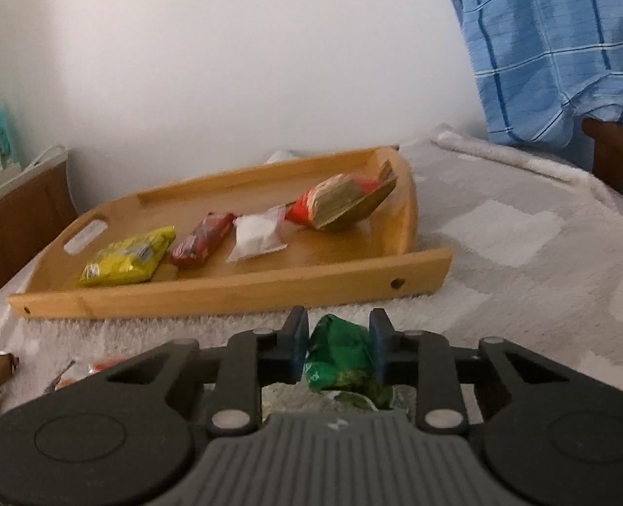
**Which is more close to camera, pixel (522, 215) or pixel (363, 172)?**
pixel (522, 215)

**Which is the closer of the two, pixel (508, 171) or pixel (293, 140)?**
pixel (508, 171)

**Which is closer: pixel (298, 425), pixel (581, 209)?**
pixel (298, 425)

